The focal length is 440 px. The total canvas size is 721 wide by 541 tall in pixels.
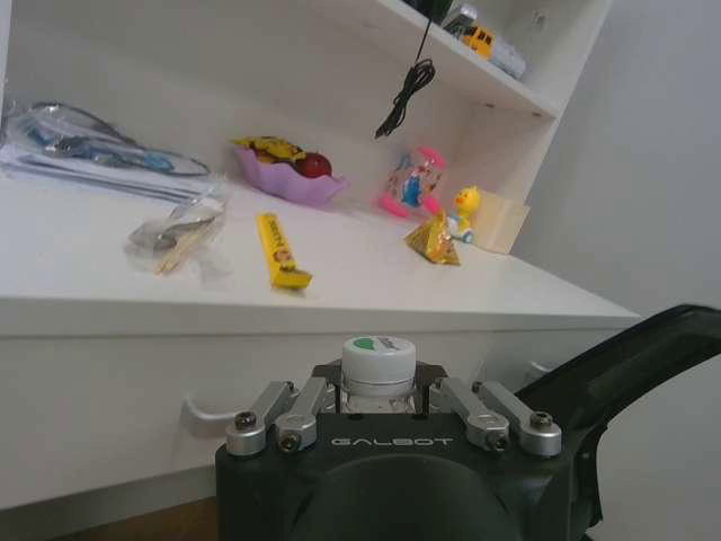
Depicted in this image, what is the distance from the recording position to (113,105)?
69.5 cm

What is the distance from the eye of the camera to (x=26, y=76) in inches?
24.41

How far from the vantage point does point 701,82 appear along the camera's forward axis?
0.97 m

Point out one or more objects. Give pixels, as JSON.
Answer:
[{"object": "white-capped bottle", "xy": [377, 361]}]

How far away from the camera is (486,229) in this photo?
970 millimetres
